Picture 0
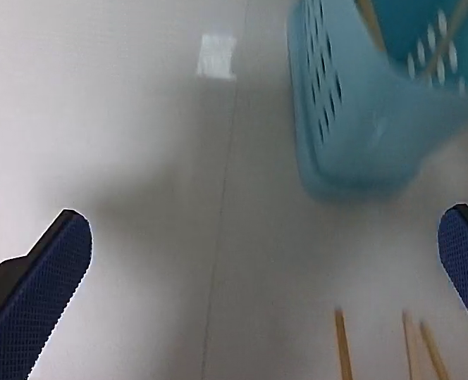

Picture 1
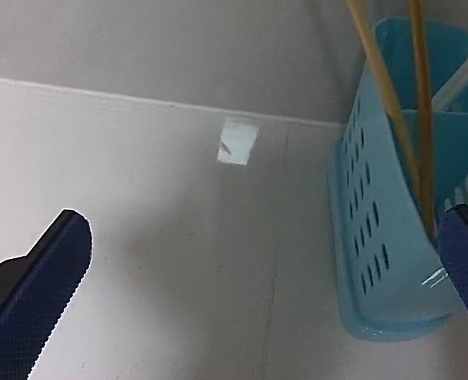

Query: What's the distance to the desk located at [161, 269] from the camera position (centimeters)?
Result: 28.4 centimetres
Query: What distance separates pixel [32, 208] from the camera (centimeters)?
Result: 29.9 centimetres
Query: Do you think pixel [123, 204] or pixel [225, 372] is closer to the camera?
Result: pixel [225, 372]
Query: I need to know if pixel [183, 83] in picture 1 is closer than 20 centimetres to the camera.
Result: no
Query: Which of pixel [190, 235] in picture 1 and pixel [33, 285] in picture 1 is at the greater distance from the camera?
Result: pixel [190, 235] in picture 1
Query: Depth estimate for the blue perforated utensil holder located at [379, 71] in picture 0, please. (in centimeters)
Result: 14.9 centimetres
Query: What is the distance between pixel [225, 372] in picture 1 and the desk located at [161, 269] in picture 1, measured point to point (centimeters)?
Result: 8.0 centimetres
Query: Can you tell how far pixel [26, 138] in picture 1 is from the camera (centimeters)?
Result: 32.8 centimetres
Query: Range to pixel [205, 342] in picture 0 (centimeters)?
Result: 23.2 centimetres
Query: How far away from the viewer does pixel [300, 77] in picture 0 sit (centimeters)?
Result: 27.3 centimetres
